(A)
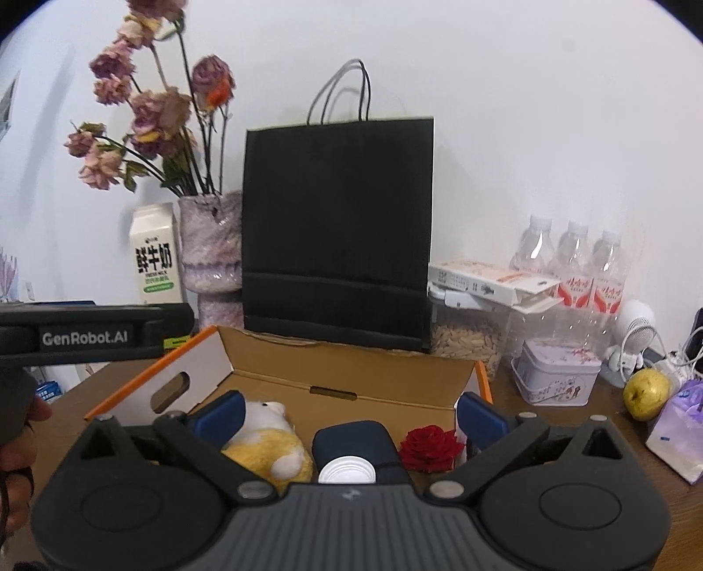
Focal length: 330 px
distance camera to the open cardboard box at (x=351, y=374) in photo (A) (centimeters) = 37.9
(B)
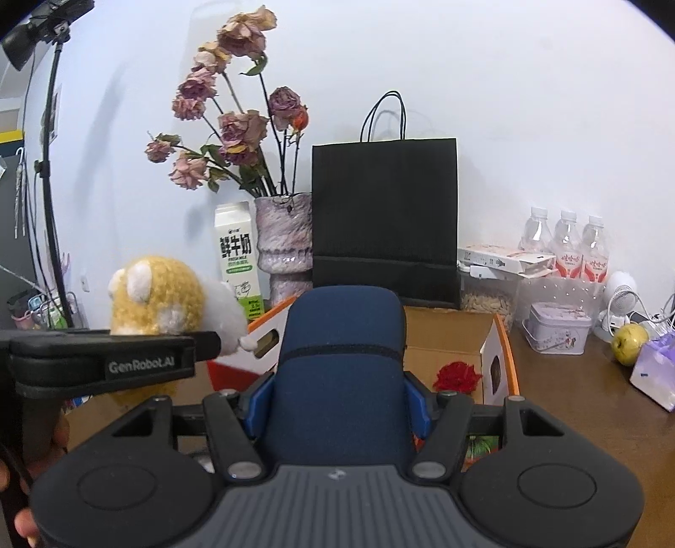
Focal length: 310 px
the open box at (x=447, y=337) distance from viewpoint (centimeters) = 46.0
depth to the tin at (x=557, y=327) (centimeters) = 41.4
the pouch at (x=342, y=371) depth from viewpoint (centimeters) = 12.5
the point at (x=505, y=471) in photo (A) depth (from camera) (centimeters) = 6.3
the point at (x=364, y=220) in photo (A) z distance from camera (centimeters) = 37.5
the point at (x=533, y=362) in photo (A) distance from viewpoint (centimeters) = 36.2
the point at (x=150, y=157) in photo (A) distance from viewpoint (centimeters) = 34.0
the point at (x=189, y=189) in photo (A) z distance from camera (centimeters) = 42.0
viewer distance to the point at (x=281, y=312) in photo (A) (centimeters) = 45.1
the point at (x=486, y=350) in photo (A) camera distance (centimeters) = 40.0
